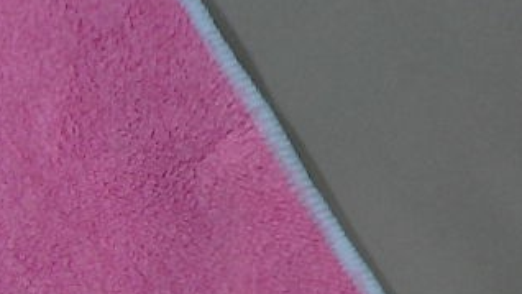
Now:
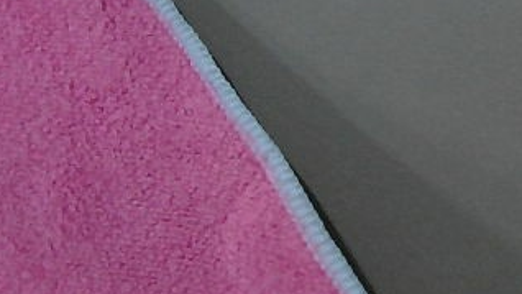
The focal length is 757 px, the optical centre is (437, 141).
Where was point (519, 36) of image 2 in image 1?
out of view
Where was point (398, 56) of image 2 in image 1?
[491, 63]
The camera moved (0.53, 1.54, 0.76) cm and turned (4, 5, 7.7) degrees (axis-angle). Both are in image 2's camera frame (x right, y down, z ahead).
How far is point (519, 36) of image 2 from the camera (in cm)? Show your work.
Match in image 1: out of view, so can't triangulate
Depth ≈ 20.0 cm
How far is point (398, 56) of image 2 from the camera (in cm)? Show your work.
Match in image 1: (491, 63)
Lens distortion: small
Without the rotation = (491, 63) rotated by (-4, -5, -7.7) degrees = (418, 114)
Shift in y = 114 - 56 = 58 px
Pixels from centre = 114 - 141 = -27 px
Depth = (focal length · move down - pixels from centre · move ahead) / shift = (757 · 1.54 - (-27) · 0.76) / 58 = (1165.78 - (-20.52)) / 58 = 1186.3 / 58 = 20.5 cm
